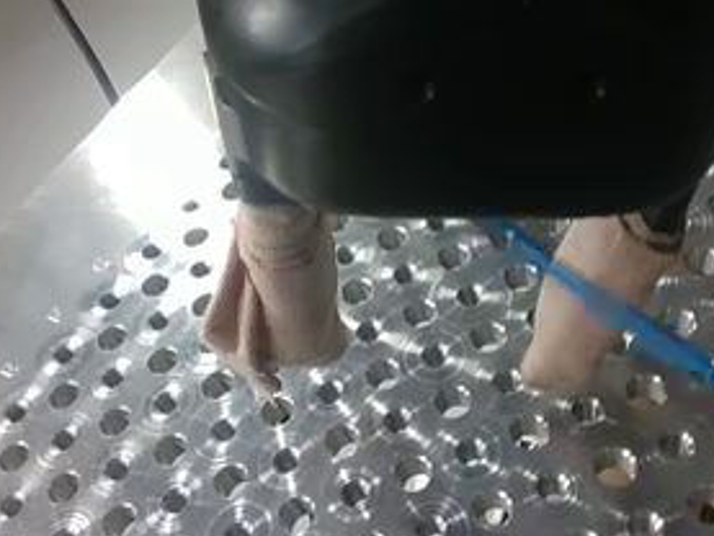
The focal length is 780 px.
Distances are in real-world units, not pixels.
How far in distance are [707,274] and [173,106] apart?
0.192 meters

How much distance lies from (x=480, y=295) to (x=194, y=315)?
0.082m

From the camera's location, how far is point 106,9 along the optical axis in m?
1.751

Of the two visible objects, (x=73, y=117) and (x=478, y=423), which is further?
(x=73, y=117)

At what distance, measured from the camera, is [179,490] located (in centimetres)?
19.2

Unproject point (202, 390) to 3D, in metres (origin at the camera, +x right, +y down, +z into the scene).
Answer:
(-0.041, 0.032, 0.209)

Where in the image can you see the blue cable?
[679,351]

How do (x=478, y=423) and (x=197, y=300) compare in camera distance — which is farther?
(x=197, y=300)

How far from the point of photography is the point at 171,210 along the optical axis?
0.256 m

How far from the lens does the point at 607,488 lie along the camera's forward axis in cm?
16.5

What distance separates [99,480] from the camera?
0.200 meters

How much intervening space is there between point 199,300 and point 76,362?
1.51 inches

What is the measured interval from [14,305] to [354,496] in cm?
13.1

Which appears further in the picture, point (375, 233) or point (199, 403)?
point (375, 233)

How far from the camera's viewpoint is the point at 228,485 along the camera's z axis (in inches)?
7.47

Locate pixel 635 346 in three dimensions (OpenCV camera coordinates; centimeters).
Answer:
(6.7, 1.9, 18.4)

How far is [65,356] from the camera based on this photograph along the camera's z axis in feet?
0.750

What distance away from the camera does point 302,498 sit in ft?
0.599
